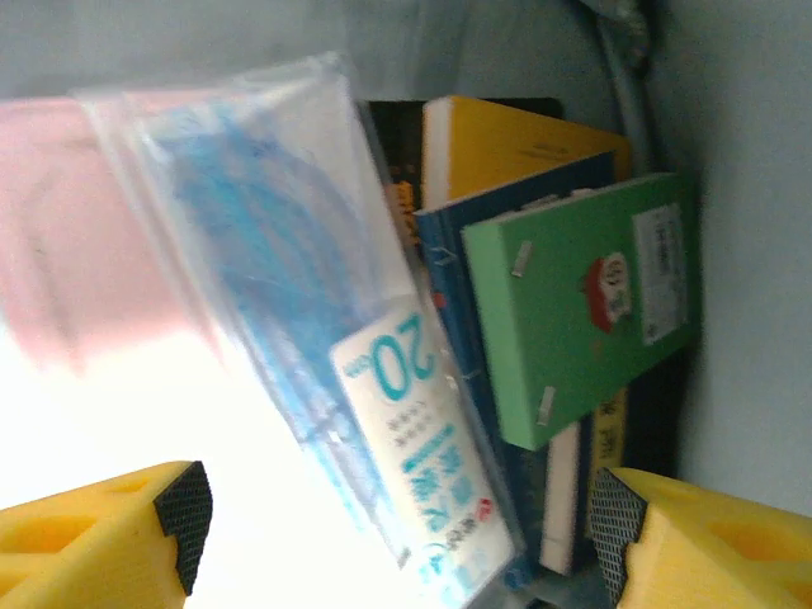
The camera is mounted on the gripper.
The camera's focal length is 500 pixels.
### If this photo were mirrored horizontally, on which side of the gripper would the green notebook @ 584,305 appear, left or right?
left

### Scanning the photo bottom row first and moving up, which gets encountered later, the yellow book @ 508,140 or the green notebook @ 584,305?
the yellow book

